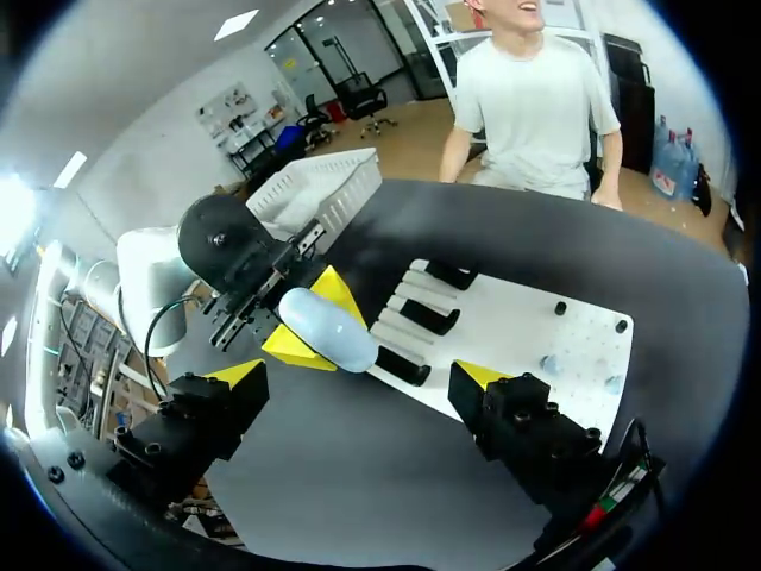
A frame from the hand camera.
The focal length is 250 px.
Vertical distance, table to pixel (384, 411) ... 0 millimeters
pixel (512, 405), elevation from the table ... 170 millimeters
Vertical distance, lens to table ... 256 millimeters
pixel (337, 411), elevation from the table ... 0 millimeters
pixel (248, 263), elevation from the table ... 170 millimeters
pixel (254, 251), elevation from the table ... 173 millimeters
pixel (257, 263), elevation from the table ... 166 millimeters
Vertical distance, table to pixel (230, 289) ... 168 millimeters
